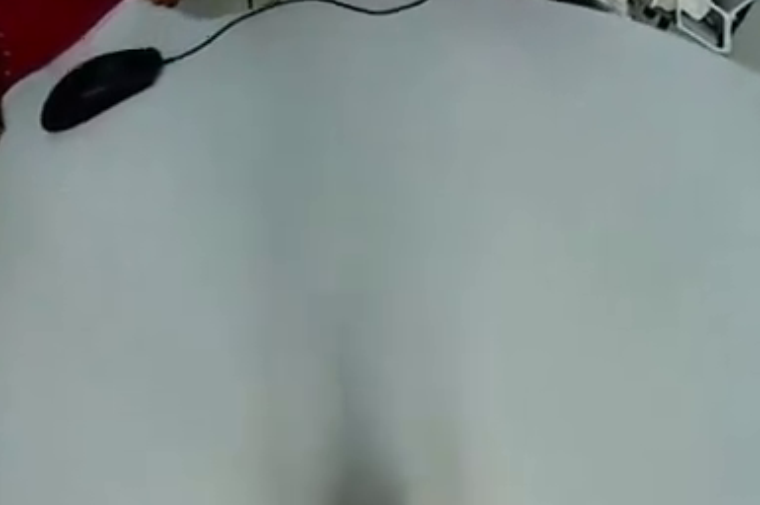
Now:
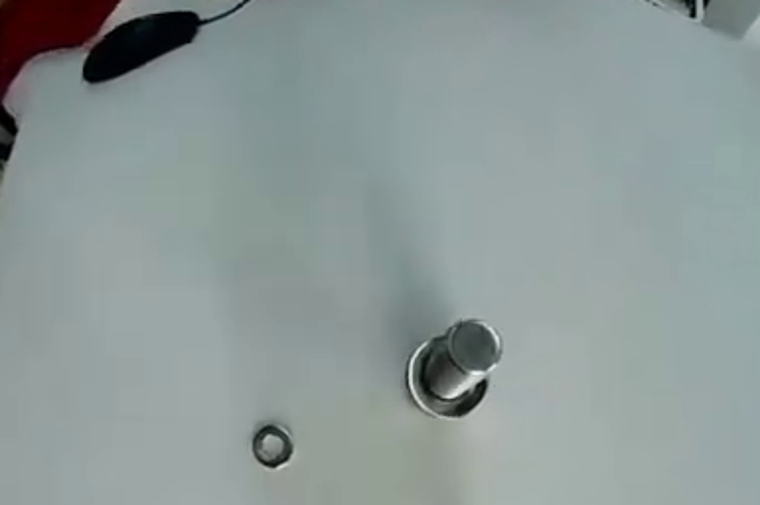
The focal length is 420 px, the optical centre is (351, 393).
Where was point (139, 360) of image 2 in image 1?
[76, 482]
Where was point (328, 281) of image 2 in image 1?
[265, 427]
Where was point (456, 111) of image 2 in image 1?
[448, 191]
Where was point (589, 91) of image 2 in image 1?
[618, 159]
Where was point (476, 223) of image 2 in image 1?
[451, 359]
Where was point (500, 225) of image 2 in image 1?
[481, 361]
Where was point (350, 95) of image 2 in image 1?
[319, 166]
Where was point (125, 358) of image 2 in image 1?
[64, 477]
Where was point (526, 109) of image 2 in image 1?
[537, 187]
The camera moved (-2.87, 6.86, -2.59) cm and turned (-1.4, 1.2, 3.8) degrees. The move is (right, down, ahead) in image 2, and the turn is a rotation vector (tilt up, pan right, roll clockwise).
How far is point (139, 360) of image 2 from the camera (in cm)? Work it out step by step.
Same point in image 1: (76, 482)
Lens distortion: too large to triangulate
Estimated depth ≈ 20.3 cm
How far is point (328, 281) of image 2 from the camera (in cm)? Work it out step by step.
Same point in image 1: (265, 427)
Lens distortion: small
Corrected for the turn = (265, 427) rotated by (1.4, -1.2, -3.8) degrees = (258, 423)
Shift in y = 423 − 281 = 142 px
Pixels from centre = 423 − 393 = 30 px
Depth = (focal length × move down − pixels from centre × move ahead) / shift = (420 × 6.86 − 30 × (-2.59)) / 142 = (2881.2 − (-77.7)) / 142 = 2958.9 / 142 = 20.8 cm
